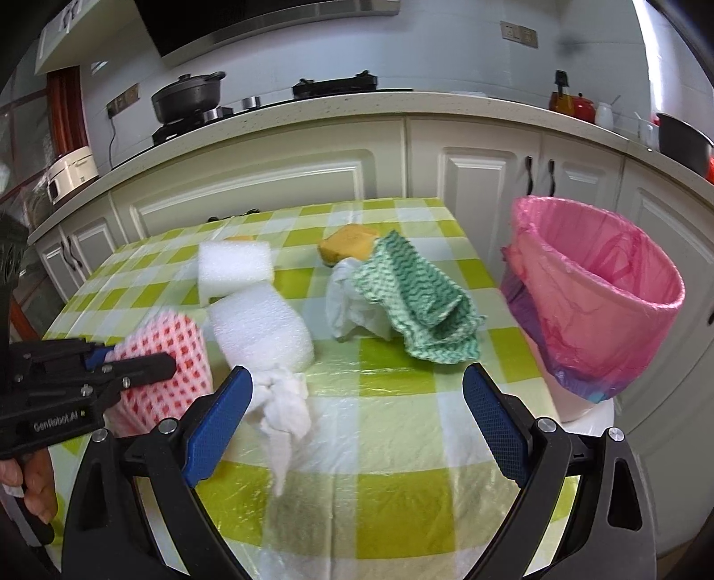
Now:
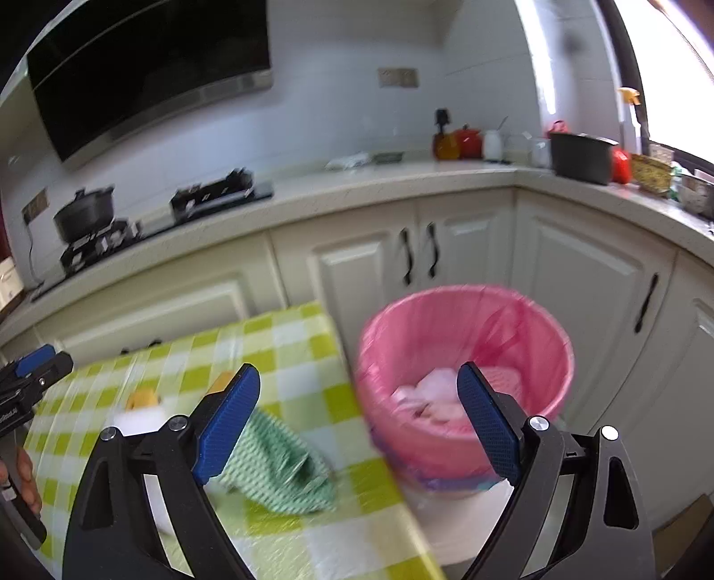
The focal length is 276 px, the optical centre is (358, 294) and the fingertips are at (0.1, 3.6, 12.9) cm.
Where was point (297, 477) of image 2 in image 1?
[443, 322]
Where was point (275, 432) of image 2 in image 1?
[423, 269]
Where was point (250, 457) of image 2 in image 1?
[390, 287]
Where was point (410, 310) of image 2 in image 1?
[545, 210]
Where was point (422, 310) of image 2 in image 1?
[554, 215]
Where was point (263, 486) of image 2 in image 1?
[408, 319]
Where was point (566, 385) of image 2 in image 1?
[681, 301]
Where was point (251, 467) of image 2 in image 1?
[393, 298]
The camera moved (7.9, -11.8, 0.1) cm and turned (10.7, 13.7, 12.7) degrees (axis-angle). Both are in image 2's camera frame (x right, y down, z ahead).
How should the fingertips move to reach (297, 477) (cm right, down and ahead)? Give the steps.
Same point in image 1: (443, 322)
Lens distortion: too large to triangulate
Estimated depth: about 21.0 cm
Right of the camera: about -5.6 cm
Down from the camera: about 16.9 cm
From the fingertips = (right, down, depth) - fingertips = (-5.6, 16.9, 21.0) - (0.1, 3.6, 12.9) = (-5.7, 13.3, 8.1) cm
Would the fingertips close on that exact spot? no
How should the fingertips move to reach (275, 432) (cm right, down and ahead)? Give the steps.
Same point in image 1: (423, 269)
Lens distortion: too large to triangulate
Estimated depth: about 23.8 cm
Right of the camera: about -8.2 cm
Down from the camera: about 13.5 cm
From the fingertips = (right, down, depth) - fingertips = (-8.2, 13.5, 23.8) - (0.1, 3.6, 12.9) = (-8.3, 9.9, 10.9) cm
Would the fingertips close on that exact spot? no
